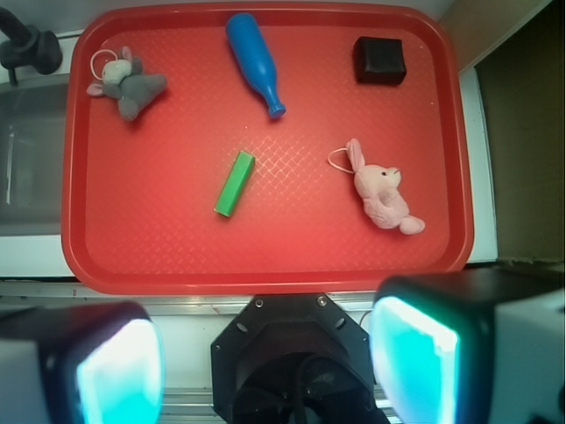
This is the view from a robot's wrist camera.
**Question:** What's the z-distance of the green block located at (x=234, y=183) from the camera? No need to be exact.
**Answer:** It's 26 cm away.

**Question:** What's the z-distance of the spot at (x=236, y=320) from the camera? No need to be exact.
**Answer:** It's 26 cm away.

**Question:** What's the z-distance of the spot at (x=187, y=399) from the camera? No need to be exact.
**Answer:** It's 27 cm away.

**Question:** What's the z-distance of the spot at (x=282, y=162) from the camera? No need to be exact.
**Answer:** It's 29 cm away.

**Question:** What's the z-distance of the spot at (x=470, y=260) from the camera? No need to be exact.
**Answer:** It's 29 cm away.

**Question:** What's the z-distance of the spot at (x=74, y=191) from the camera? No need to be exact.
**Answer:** It's 27 cm away.

